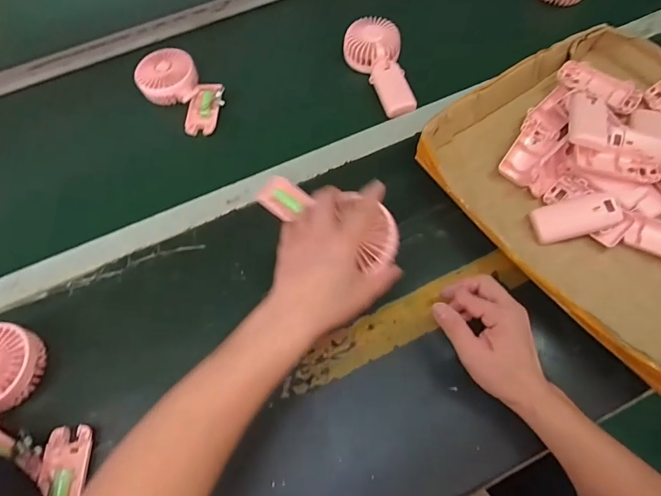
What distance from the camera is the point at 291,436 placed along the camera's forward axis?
17.73 inches

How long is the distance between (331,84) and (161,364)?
0.45m

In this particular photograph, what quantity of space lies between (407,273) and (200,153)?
0.35 metres

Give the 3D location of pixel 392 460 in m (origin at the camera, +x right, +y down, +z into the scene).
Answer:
(0.061, 0.205, 0.427)

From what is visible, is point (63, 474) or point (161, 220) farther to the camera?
point (161, 220)

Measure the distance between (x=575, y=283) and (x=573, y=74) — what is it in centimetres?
29.8

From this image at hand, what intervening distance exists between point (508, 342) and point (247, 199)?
1.166ft

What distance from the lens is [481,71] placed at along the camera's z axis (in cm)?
69.9

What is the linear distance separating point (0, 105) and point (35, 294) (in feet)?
1.17

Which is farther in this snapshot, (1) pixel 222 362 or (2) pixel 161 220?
(2) pixel 161 220

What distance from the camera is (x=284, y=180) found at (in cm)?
55.5

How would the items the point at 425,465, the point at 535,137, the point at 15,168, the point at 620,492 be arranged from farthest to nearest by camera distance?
the point at 15,168 > the point at 535,137 > the point at 425,465 > the point at 620,492

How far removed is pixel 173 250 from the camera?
0.55m

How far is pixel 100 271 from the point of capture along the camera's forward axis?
21.21 inches

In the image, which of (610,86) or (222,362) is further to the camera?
(610,86)

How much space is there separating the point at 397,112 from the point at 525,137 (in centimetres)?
17.5

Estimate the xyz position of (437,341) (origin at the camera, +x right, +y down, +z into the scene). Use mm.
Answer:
(117, 100, 467)

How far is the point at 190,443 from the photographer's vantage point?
316 millimetres

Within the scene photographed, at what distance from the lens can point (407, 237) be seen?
53.1 centimetres

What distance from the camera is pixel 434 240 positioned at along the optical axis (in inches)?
20.61

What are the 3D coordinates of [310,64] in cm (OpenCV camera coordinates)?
(-3.1, -29.3, 65.1)

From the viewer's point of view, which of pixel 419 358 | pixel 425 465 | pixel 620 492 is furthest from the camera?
pixel 419 358

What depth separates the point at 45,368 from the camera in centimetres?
49.6
